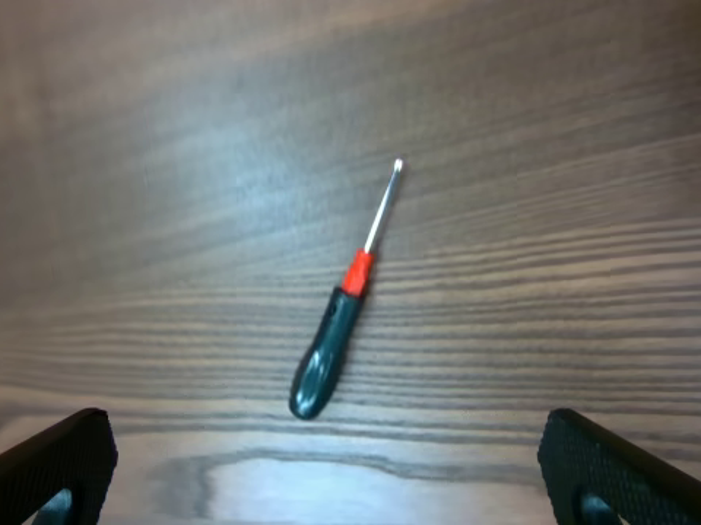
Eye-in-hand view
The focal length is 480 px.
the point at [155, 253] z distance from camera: 29.1 centimeters
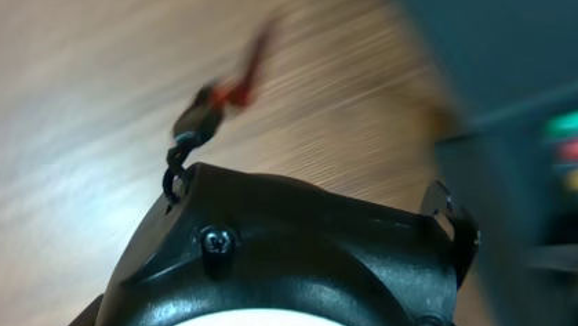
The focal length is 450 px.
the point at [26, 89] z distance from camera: 28.7 centimeters
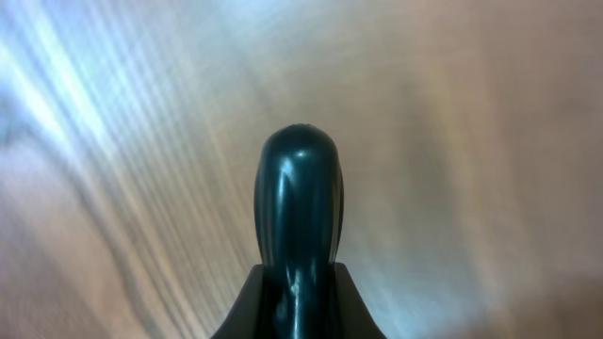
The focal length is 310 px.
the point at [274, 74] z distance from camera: 17.6 centimeters
